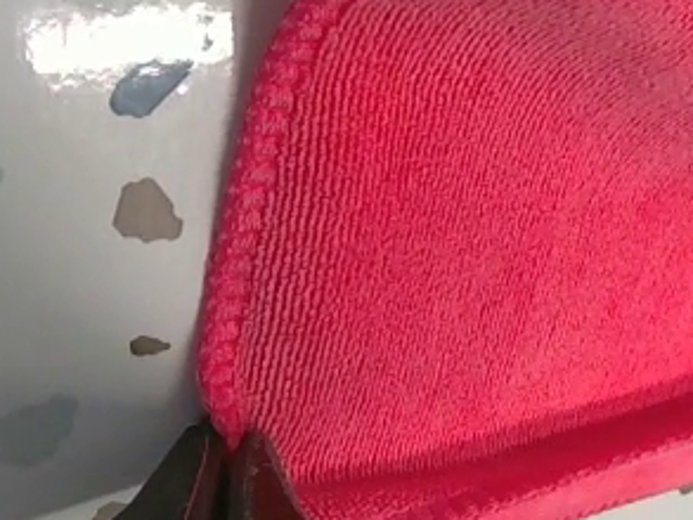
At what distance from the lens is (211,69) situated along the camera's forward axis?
0.12m

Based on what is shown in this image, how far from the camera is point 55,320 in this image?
12.5 cm

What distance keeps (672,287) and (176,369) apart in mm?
100

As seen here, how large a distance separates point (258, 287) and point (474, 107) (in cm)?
4.1

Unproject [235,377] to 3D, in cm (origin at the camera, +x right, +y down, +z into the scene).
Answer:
(-1.7, 1.8, 14.2)

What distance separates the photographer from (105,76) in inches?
4.42

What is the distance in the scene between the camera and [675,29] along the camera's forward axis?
14.3cm

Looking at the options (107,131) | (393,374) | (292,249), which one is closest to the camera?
(107,131)

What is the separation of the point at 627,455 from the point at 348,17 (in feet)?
0.39

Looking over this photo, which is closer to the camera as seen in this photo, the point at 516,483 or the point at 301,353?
the point at 301,353

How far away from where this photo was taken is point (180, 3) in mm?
113

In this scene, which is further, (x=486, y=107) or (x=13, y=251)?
(x=486, y=107)

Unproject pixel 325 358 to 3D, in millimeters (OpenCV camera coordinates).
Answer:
(-4, 16, 149)

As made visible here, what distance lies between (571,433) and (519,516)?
0.02 meters

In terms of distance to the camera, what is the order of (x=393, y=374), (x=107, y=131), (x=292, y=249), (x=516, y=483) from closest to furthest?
1. (x=107, y=131)
2. (x=292, y=249)
3. (x=393, y=374)
4. (x=516, y=483)

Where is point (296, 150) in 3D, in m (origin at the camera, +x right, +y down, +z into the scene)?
(-0.007, -0.015, 0.129)

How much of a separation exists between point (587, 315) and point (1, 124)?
111 millimetres

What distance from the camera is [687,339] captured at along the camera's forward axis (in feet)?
0.64

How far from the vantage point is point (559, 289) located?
16.7 centimetres

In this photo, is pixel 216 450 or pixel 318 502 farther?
pixel 318 502

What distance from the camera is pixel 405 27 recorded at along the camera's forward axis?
127 mm

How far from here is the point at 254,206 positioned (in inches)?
5.11

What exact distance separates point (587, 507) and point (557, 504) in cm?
1.1
